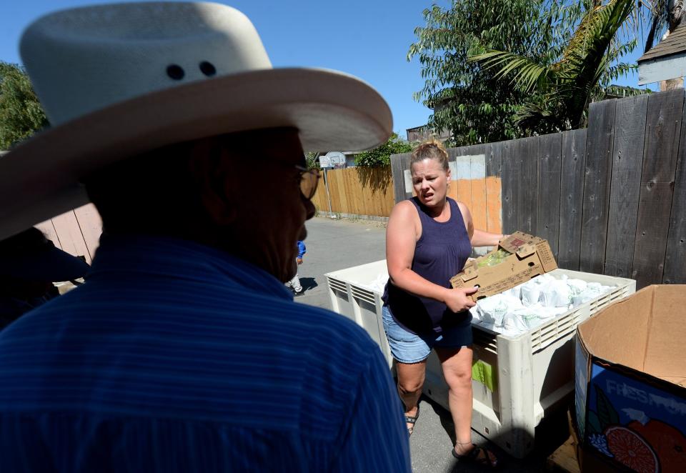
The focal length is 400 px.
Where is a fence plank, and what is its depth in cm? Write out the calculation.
Location: (625, 185)
Opposite edges: (617, 275), (632, 98)
Apparent span = √((632 − 617)² + (275 − 98)²) = 178 px
Actual span ≈ 121.7 cm
Depth = focal length × actual span / apparent span = 400 × 121.7 / 178 = 273.5 cm
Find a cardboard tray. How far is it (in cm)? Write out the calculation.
Location: (510, 267)
Opposite edges: (454, 287), (549, 249)
Apparent span = √((549 − 454)² + (287 − 249)²) = 102 px
Actual span ≈ 51.0 cm
Depth = focal length × actual span / apparent span = 400 × 51.0 / 102 = 200.0 cm
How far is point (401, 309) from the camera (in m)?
2.090
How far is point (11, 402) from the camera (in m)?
0.799
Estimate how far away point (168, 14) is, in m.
0.930
